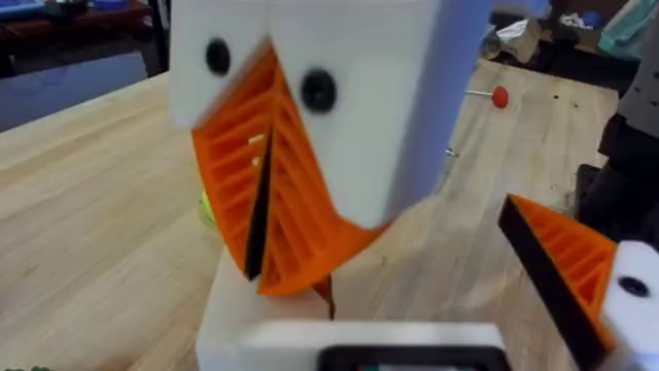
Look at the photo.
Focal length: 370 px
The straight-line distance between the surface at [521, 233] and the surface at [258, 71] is 12.1 cm.
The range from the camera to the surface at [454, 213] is 44.2 cm.
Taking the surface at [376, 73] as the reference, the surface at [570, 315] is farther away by 5.4 cm.
